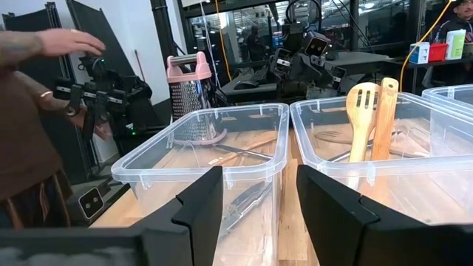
On which side, left or right, of the fingers is the pale wooden utensil @ <389, 84>?
=> right
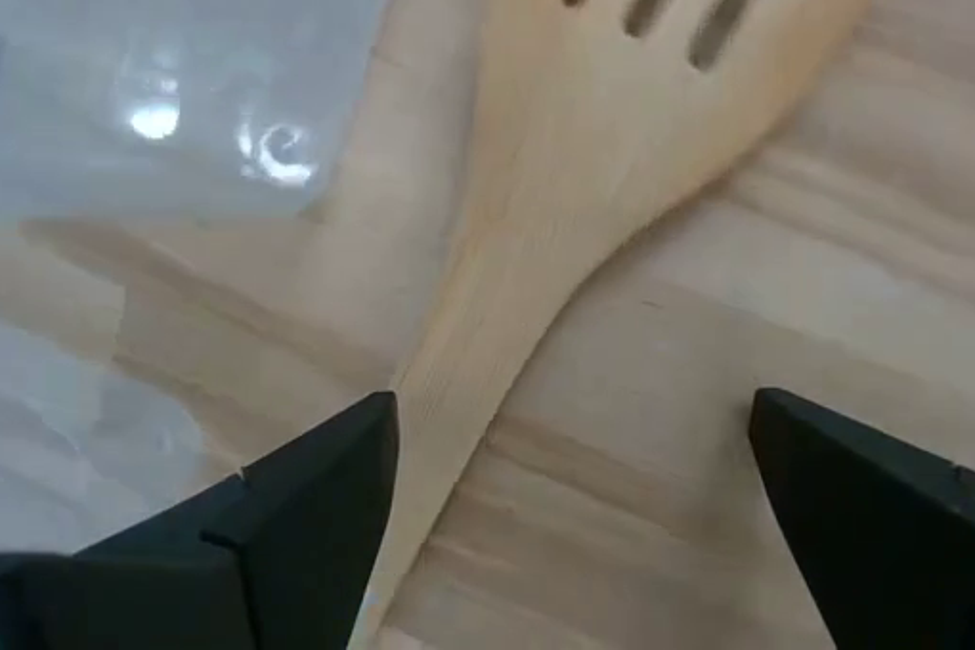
On which side, left or right, of the fingers is the pale wooden spatula @ <654, 58>?
=> right
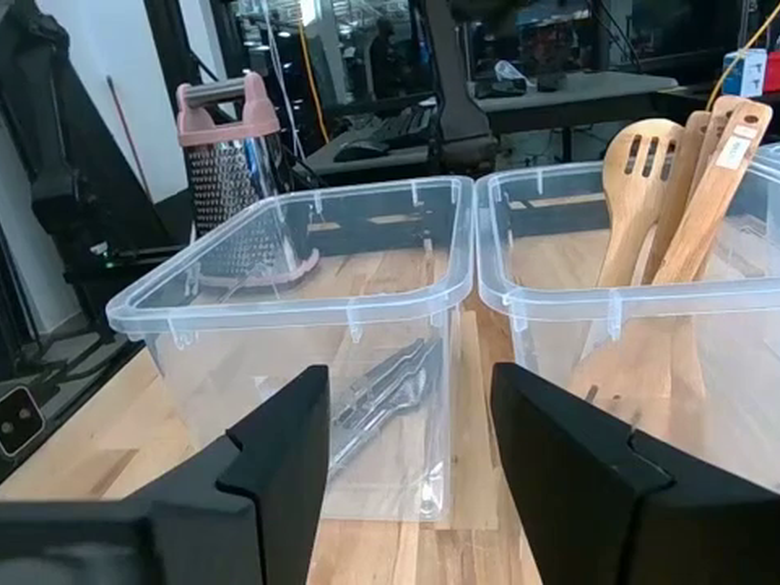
On which side, left or right, of the fingers is the pale wooden utensil @ <624, 372>?
=> right
